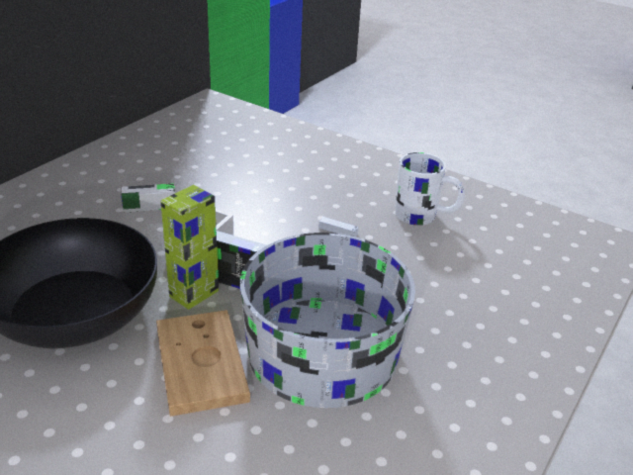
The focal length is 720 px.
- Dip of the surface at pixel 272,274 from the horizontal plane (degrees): 86
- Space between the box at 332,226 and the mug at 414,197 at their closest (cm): 8.1
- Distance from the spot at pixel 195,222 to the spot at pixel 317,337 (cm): 20.8
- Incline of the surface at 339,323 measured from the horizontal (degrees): 0
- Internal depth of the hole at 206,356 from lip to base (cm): 0.6
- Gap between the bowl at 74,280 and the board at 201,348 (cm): 2.2
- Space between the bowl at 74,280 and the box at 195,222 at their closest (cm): 1.1
